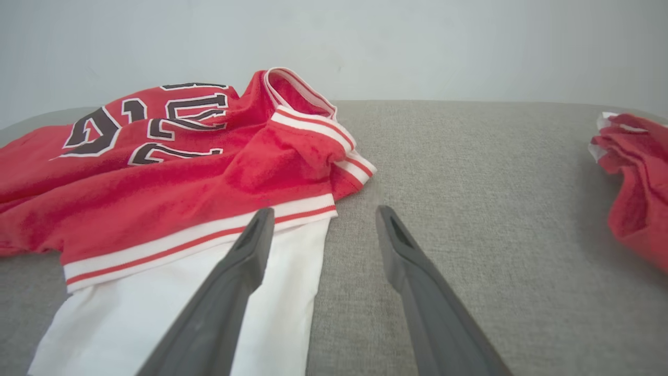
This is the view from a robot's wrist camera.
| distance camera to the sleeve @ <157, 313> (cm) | 12 |
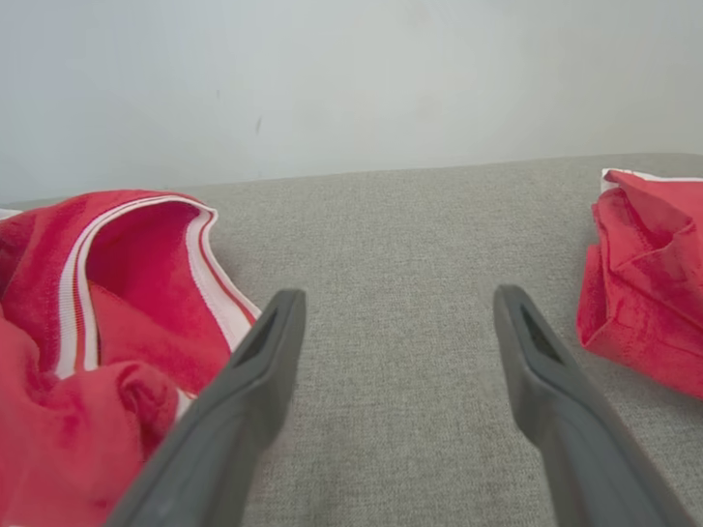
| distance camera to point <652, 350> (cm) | 15 |
